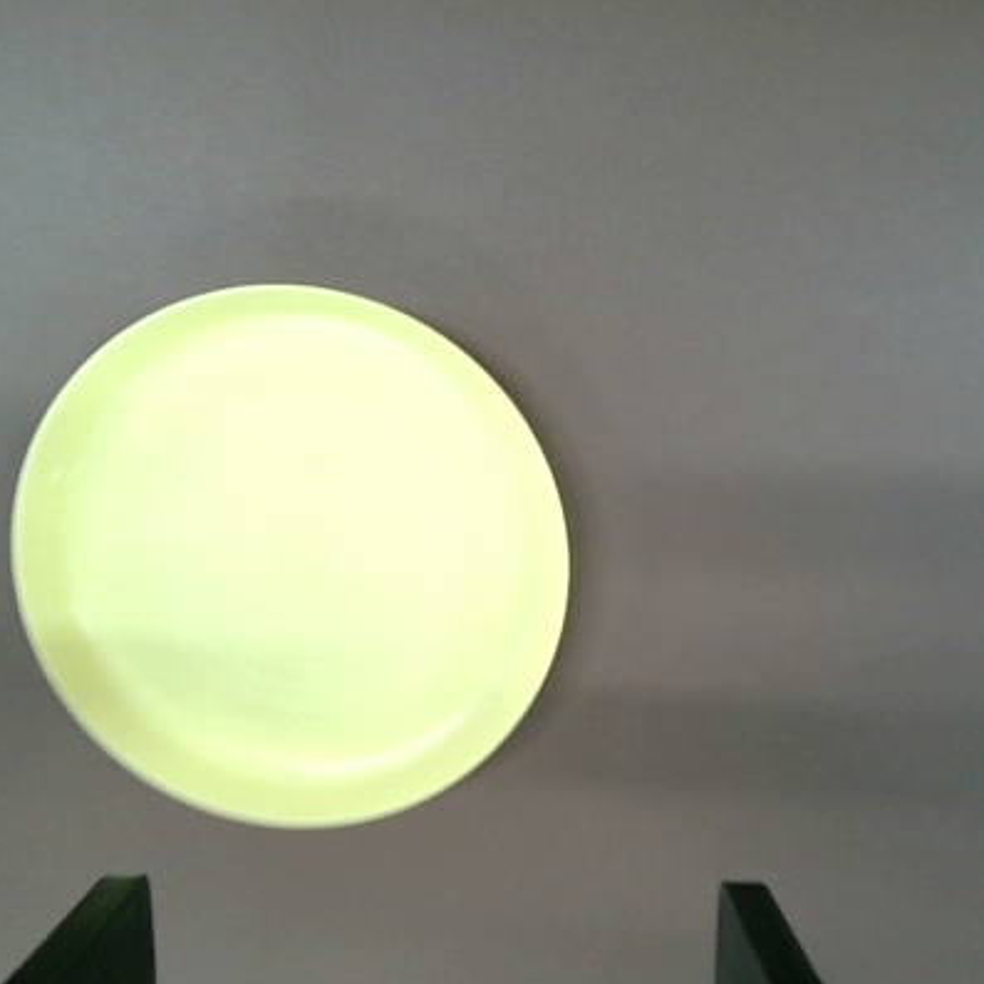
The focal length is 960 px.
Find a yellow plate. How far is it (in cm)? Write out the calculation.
Position in the image: (291, 556)
Endpoints: (11, 556), (568, 556)
Size in the image = 568 − 11 = 557 px
Actual size ≈ 18.8 cm
Depth = focal length × actual size / size in the image = 960 × 18.8 / 557 = 32.4 cm
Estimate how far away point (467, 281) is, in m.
0.318
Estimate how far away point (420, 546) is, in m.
0.329
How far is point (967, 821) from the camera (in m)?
0.348
